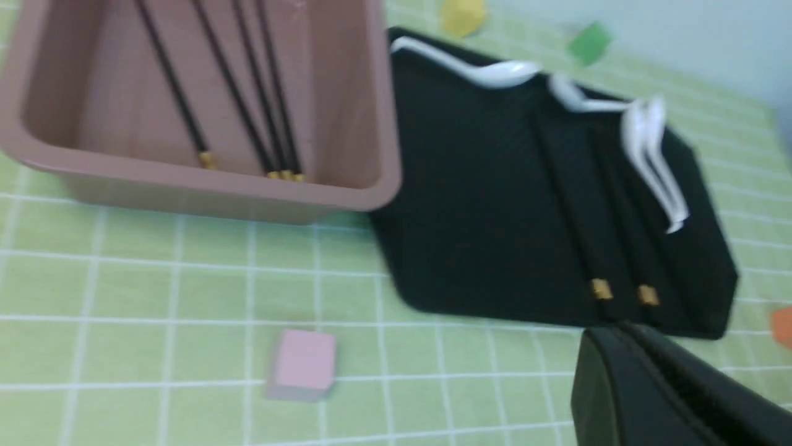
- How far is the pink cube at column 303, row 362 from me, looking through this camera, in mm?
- About 339 millimeters.
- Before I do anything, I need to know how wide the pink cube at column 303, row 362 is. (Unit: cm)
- About 3.8 centimeters.
